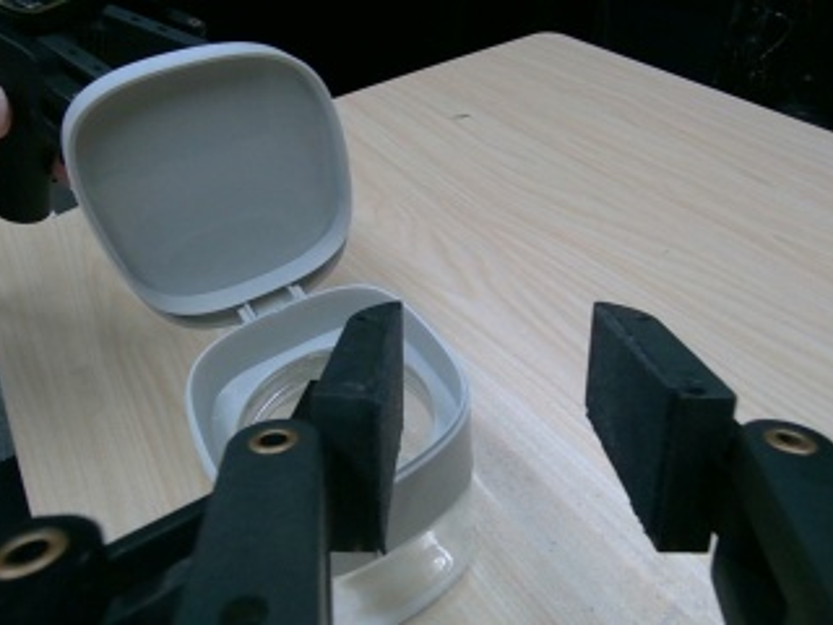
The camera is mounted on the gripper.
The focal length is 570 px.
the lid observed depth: 16 centimeters
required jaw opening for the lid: 7 centimeters
